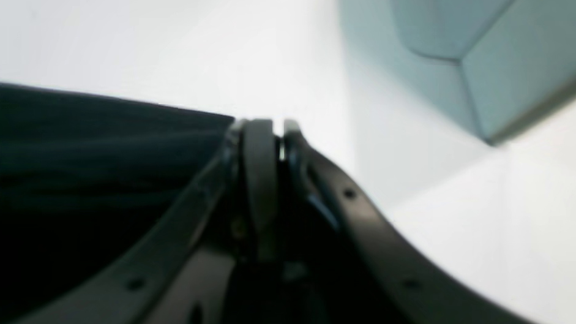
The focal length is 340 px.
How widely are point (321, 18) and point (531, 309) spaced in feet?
1.031

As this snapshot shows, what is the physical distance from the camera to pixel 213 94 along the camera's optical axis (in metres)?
0.276

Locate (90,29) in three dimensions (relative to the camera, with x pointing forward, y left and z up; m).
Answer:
(0.281, 0.168, 0.112)

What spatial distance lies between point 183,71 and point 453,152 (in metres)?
0.245

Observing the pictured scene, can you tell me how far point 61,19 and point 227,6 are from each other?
14.6 cm

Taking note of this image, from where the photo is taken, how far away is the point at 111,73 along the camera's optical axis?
0.264m

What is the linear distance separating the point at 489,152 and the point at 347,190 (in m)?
0.282

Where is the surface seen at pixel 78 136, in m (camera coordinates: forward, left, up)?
(0.212, 0.135, 0.017)

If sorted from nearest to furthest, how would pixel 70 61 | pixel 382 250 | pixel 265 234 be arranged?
pixel 382 250 < pixel 265 234 < pixel 70 61

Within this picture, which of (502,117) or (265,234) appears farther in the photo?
(502,117)

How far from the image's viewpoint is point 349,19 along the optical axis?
14.28 inches

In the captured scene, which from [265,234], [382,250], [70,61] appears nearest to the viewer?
[382,250]

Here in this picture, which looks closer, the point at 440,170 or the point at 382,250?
the point at 382,250

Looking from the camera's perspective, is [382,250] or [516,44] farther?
[516,44]

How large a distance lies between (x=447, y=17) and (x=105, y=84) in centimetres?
35.9

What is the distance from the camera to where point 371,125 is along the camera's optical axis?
29.7 cm

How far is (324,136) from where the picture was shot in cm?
27.9

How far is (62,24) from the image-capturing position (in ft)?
0.909

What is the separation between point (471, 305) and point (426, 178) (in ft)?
0.799

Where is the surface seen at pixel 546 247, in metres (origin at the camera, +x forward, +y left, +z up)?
(0.274, -0.208, -0.069)

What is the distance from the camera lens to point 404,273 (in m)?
0.060

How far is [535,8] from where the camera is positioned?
26.9 centimetres

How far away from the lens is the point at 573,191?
0.311 meters
